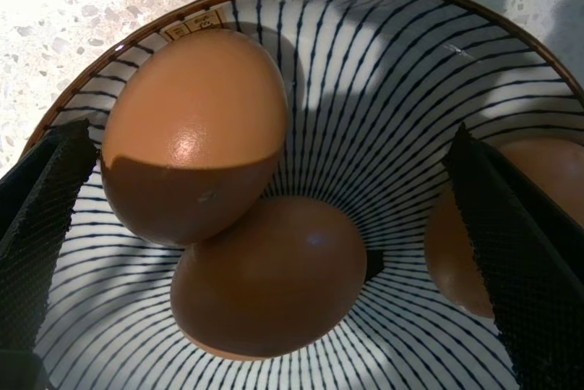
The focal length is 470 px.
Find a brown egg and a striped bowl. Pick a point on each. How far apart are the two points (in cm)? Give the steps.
Brown egg: pixel (267, 281), depth ≈ 12.1 cm
Striped bowl: pixel (405, 62), depth ≈ 13.8 cm
Gap in the image plane ≈ 7.4 cm
Depth gap = 13.8 − 12.1 = 1.7 cm
Straight-line distance = √(gap in the image plane² + depth gap²) = √(7.4² + 1.7²) = 7.6 cm
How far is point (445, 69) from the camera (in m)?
0.138
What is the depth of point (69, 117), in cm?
12.7
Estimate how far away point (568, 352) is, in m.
0.076
